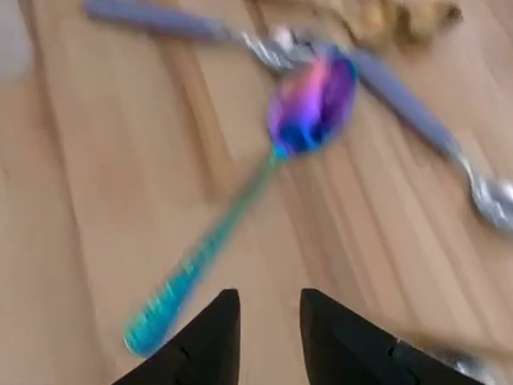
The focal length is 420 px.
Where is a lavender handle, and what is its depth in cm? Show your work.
Location: (376, 76)
Edge pixels: (353, 53), (453, 153)
Size in the image = sqrt((453 - 353)**2 + (153 - 53)**2) = 141 px
True size ~ 9.2 cm
Depth = focal length * true size / size in the image = 420 * 9.2 / 141 = 27.4 cm
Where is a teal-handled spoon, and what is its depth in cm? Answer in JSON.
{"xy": [311, 102], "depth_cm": 23.6}
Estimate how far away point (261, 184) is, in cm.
24.4
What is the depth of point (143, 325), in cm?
21.0
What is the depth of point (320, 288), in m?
0.23
